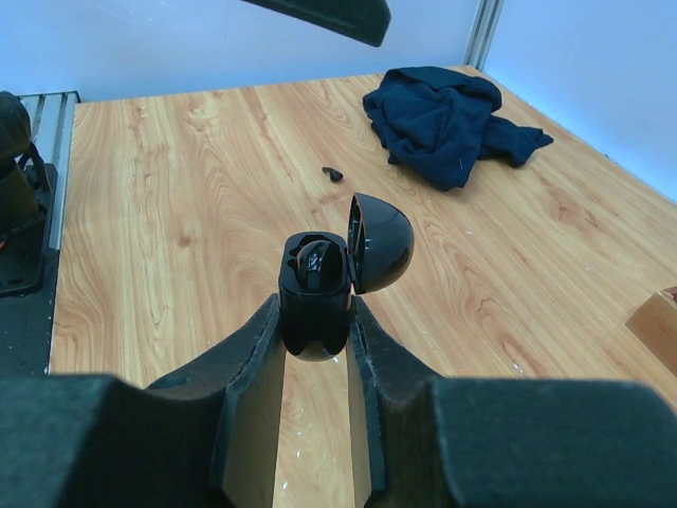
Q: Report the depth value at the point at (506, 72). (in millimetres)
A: 774 millimeters
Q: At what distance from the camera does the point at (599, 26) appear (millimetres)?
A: 593 millimeters
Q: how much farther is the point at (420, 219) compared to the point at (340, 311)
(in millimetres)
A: 355 millimeters
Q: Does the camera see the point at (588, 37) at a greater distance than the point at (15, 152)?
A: yes
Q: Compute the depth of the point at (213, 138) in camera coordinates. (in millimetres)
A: 560 millimeters
